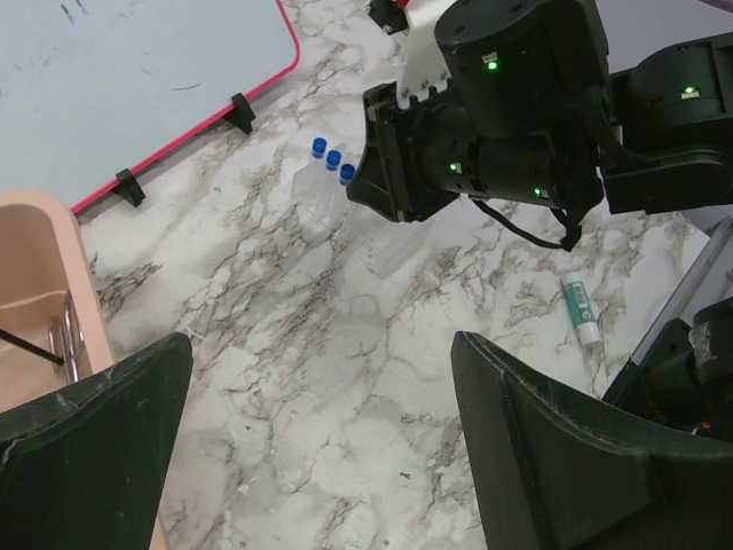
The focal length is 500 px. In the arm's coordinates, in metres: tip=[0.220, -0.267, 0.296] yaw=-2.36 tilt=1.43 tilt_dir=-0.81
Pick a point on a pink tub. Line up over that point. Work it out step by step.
Pink tub: pixel (30, 229)
Spot straight below the gripper: (263, 492)
Error right in the image ~ -0.168 m
Error up in the image ~ 0.132 m
Image right, in the arm's axes = (cos(yaw), sin(yaw)) = (cos(-2.36), sin(-2.36)) = (-0.710, -0.704)
Image up, in the arm's axes = (-sin(yaw), cos(yaw)) = (0.704, -0.710)
Move = error right * image right + error up * image up = -0.168 * (-0.710, -0.704) + 0.132 * (0.704, -0.710) = (0.212, 0.025) m
New position = tip + move = (0.220, -0.267) + (0.212, 0.025) = (0.432, -0.242) m
Length of the move = sqrt(0.212**2 + 0.025**2) = 0.213 m
Already lined up (within 0.02 m)? 0.213 >= 0.02, so no
